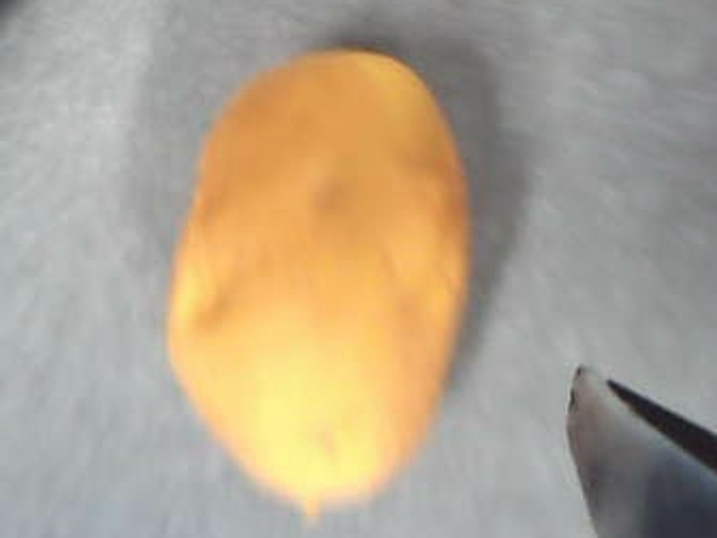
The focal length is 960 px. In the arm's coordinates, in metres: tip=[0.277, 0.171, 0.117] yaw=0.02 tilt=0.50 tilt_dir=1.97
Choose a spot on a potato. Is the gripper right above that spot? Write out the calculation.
Potato: at (321, 274)
Going straight down, the gripper lands at: (288, 366)
Gap right in the picture ≈ 0.006 m
Gap up in the picture ≈ 0.017 m
Picture right, in the arm's axes = (cos(yaw), sin(yaw)) = (cos(0.02), sin(0.02)) = (1.000, 0.020)
Picture up, in the arm's axes = (-sin(yaw), cos(yaw)) = (-0.020, 1.000)
Move = gap right * picture right + gap up * picture up = 0.006 * (1.000, 0.020) + 0.017 * (-0.020, 1.000) = (0.006, 0.017) m
Target = tip + move = (0.277, 0.171) + (0.006, 0.017) = (0.283, 0.188) m
Distance to move = sqrt(0.006^2 + 0.017^2) = 0.018 m
Lined up (within 0.02 m)? 0.018 < 0.02, so yes
